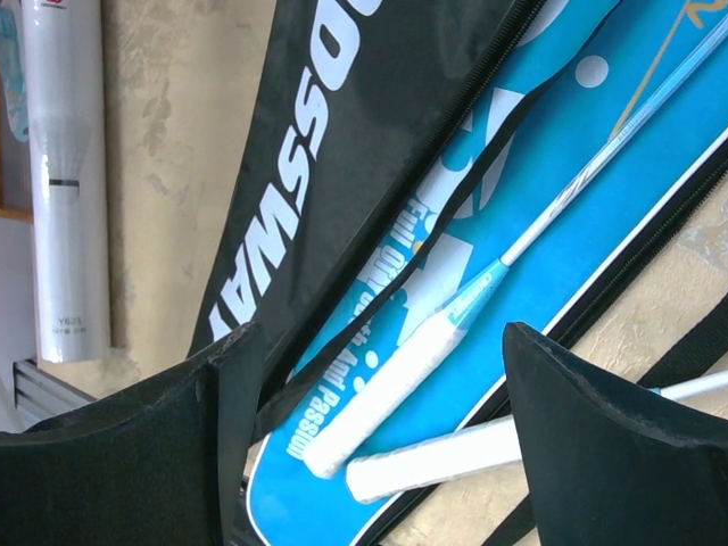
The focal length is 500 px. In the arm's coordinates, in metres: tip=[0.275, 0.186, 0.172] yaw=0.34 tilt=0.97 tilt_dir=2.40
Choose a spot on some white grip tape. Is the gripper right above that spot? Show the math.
White grip tape: at (435, 338)
Spot straight below the gripper: (541, 290)
Gap right in the picture ≈ -0.057 m
Gap up in the picture ≈ -0.031 m
Picture right, in the arm's axes = (cos(yaw), sin(yaw)) = (cos(0.34), sin(0.34)) = (0.943, 0.333)
Picture up, in the arm's axes = (-sin(yaw), cos(yaw)) = (-0.333, 0.943)
Move = gap right × picture right + gap up × picture up = -0.057 × (0.943, 0.333) + (-0.031) × (-0.333, 0.943) = (-0.043, -0.048) m
Goal = tip + move = (0.275, 0.186) + (-0.043, -0.048) = (0.232, 0.138) m
Length of the move = √((-0.043)² + (-0.048)²) = 0.064 m
Lined up (within 0.02 m)? 0.064 ≥ 0.02, so no
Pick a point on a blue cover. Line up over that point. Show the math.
Blue cover: at (304, 509)
Spot straight below the gripper: (541, 290)
Gap right in the picture ≈ -0.178 m
Gap up in the picture ≈ -0.180 m
Picture right, in the arm's axes = (cos(yaw), sin(yaw)) = (cos(0.34), sin(0.34)) = (0.943, 0.333)
Picture up, in the arm's axes = (-sin(yaw), cos(yaw)) = (-0.333, 0.943)
Move = gap right × picture right + gap up × picture up = -0.178 × (0.943, 0.333) + (-0.180) × (-0.333, 0.943) = (-0.108, -0.229) m
Goal = tip + move = (0.275, 0.186) + (-0.108, -0.229) = (0.167, -0.043) m
Length of the move = √((-0.108)² + (-0.229)²) = 0.253 m
Lined up already (within 0.02 m)? 0.253 ≥ 0.02, so no
